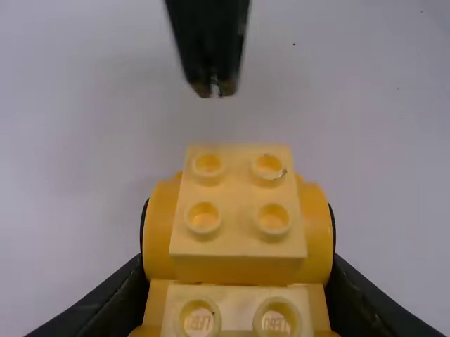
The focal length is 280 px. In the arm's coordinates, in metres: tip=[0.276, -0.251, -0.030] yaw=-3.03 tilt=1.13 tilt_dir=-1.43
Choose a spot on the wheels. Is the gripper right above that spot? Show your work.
Wheels: at (162, 232)
Spot straight below the gripper: (232, 270)
Offset right in the picture ≈ -0.017 m
Offset up in the picture ≈ 0.002 m
Picture right, in the arm's axes = (cos(yaw), sin(yaw)) = (cos(-3.03), sin(-3.03)) = (-0.994, -0.111)
Picture up, in the arm's axes = (-sin(yaw), cos(yaw)) = (0.111, -0.994)
Move = offset right × picture right + offset up × picture up = -0.017 × (-0.994, -0.111) + 0.002 × (0.111, -0.994) = (0.017, 0.000) m
Goal = tip + move = (0.276, -0.251) + (0.017, 0.000) = (0.293, -0.251) m
Length of the move = √(0.017² + 0.000²) = 0.017 m
Lined up (within 0.02 m)? 0.017 < 0.02, so yes
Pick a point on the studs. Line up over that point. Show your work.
Studs: at (204, 217)
Spot straight below the gripper: (232, 270)
Offset right in the picture ≈ -0.005 m
Offset up in the picture ≈ 0.003 m
Picture right, in the arm's axes = (cos(yaw), sin(yaw)) = (cos(-3.03), sin(-3.03)) = (-0.994, -0.111)
Picture up, in the arm's axes = (-sin(yaw), cos(yaw)) = (0.111, -0.994)
Move = offset right × picture right + offset up × picture up = -0.005 × (-0.994, -0.111) + 0.003 × (0.111, -0.994) = (0.005, -0.002) m
Goal = tip + move = (0.276, -0.251) + (0.005, -0.002) = (0.281, -0.253) m
Length of the move = √(0.005² + (-0.002)²) = 0.005 m
Lined up before the move (within 0.02 m)? 0.005 < 0.02, so yes
